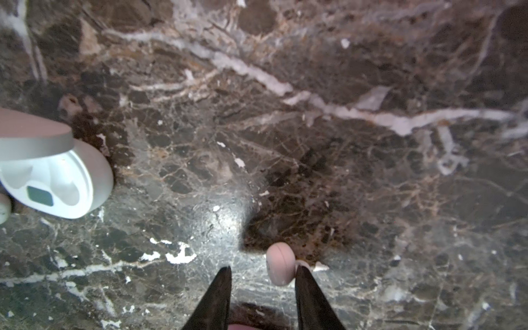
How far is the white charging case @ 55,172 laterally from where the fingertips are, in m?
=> left 0.102
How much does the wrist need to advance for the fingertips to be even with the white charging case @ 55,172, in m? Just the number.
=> 0.022
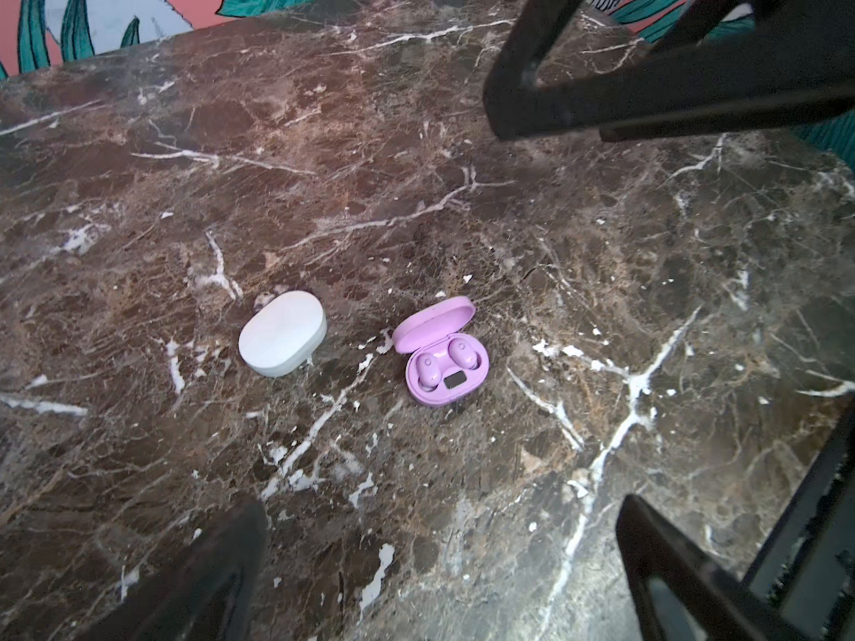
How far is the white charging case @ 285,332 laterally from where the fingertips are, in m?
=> left 0.099
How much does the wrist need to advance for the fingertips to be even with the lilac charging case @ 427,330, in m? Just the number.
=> 0.148
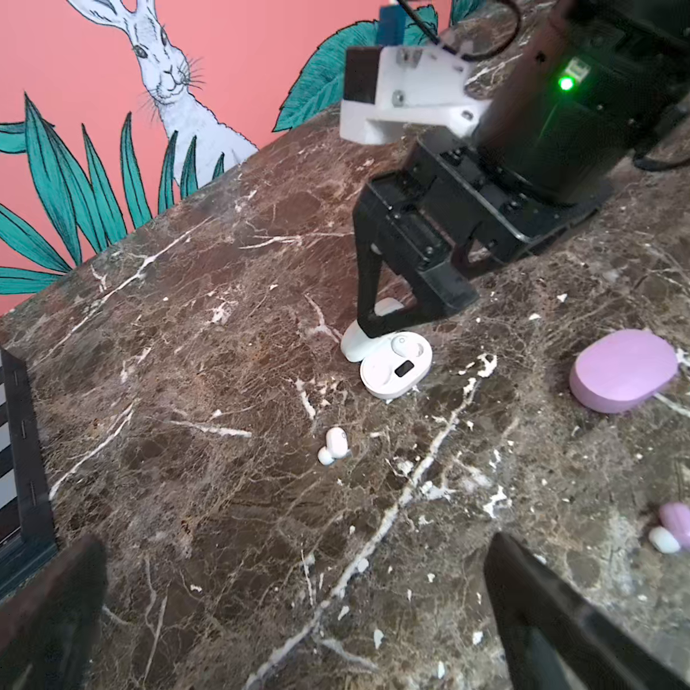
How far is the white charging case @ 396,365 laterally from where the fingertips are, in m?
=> right 0.086
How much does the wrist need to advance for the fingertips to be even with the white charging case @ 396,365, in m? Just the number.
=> 0.200
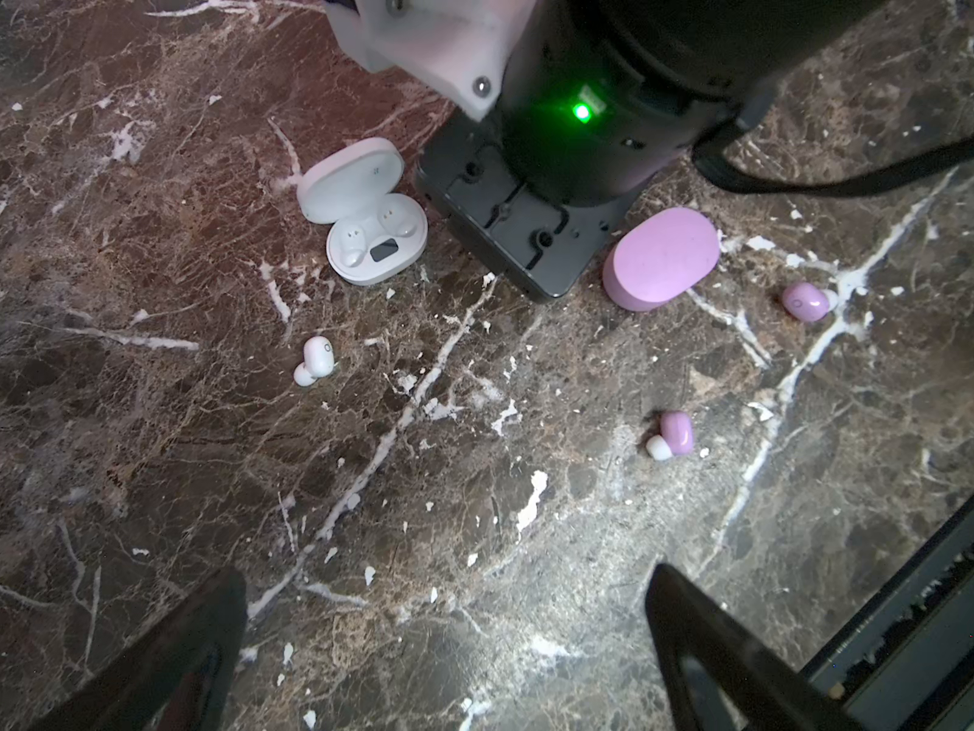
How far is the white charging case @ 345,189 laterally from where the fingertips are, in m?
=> left 0.047
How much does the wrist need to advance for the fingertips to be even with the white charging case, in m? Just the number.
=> 0.168
